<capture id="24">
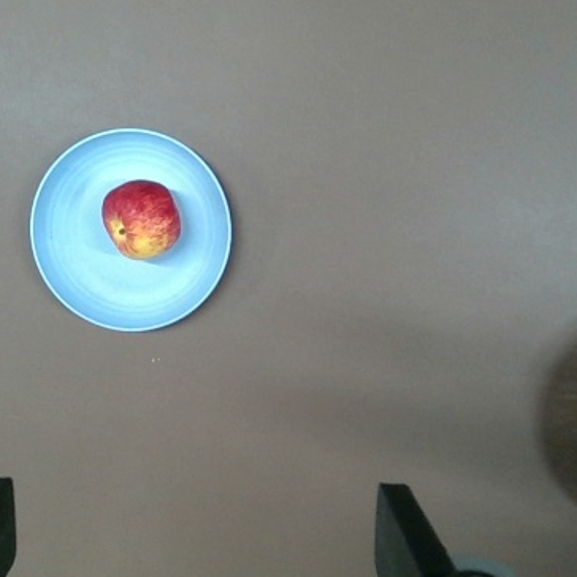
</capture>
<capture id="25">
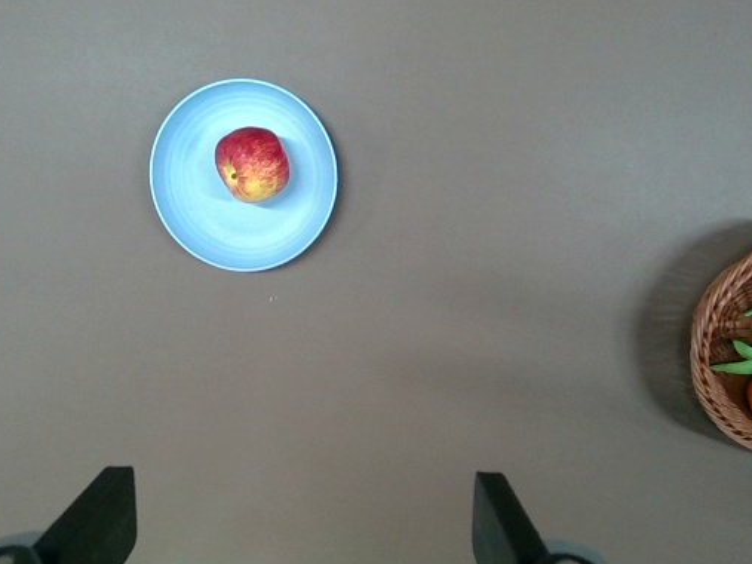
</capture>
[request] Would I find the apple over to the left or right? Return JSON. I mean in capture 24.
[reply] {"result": "left"}
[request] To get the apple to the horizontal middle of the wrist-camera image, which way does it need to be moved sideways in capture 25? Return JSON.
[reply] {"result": "right"}
